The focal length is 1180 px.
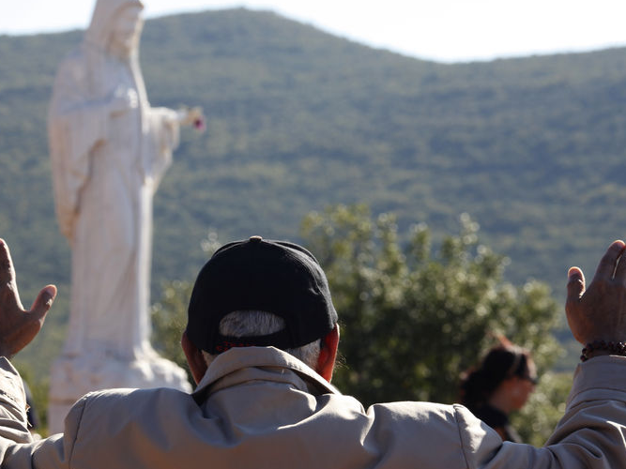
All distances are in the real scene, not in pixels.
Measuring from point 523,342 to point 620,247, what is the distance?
14.7m

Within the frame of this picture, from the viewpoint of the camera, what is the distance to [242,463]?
1.80 m

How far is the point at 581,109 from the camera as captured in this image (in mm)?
58160

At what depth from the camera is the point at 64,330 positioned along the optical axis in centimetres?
3654

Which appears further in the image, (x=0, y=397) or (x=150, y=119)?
(x=150, y=119)

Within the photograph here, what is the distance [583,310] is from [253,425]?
67 centimetres

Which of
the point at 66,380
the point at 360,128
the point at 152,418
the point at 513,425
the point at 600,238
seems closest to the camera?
the point at 152,418

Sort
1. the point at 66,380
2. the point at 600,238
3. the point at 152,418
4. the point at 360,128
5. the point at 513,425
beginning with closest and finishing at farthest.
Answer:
1. the point at 152,418
2. the point at 66,380
3. the point at 513,425
4. the point at 600,238
5. the point at 360,128

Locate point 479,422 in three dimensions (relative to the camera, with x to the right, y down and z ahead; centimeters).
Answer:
(27, 30, 190)

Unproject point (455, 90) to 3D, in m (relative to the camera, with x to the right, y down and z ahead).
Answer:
(7.85, -7.93, 65.14)

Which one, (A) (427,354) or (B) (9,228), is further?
(B) (9,228)

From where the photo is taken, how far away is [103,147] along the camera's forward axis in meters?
8.36

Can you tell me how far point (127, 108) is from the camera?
27.4ft

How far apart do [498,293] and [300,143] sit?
43.6 m

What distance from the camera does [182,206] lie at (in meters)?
52.0

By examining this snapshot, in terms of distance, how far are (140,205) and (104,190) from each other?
33cm

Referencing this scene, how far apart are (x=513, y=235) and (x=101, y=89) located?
3901 centimetres

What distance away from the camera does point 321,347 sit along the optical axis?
2038 millimetres

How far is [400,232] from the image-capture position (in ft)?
155

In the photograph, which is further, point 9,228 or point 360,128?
point 360,128

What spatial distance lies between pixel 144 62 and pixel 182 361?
60791 mm

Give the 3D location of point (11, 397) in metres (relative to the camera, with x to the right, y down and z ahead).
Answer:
(-0.53, 0.29, 2.07)

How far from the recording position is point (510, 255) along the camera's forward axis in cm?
4422
